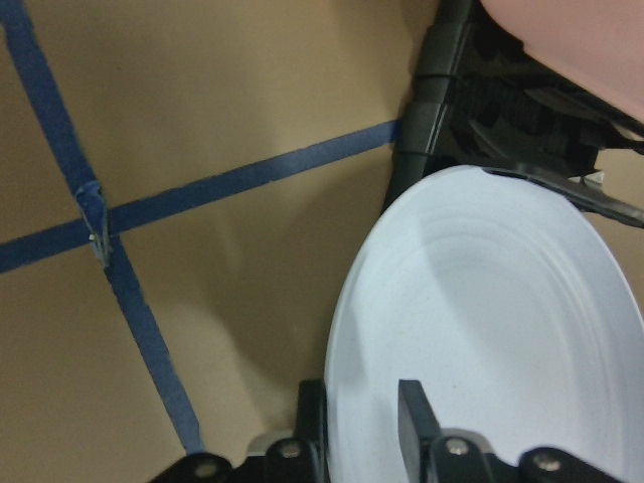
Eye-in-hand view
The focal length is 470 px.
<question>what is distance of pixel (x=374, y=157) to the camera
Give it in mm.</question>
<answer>About 215 millimeters.</answer>
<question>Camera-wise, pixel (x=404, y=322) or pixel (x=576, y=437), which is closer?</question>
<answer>Pixel (x=404, y=322).</answer>
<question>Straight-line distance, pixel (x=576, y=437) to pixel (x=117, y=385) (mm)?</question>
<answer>About 219 millimeters.</answer>
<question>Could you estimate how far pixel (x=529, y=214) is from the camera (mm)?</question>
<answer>About 210 millimeters.</answer>
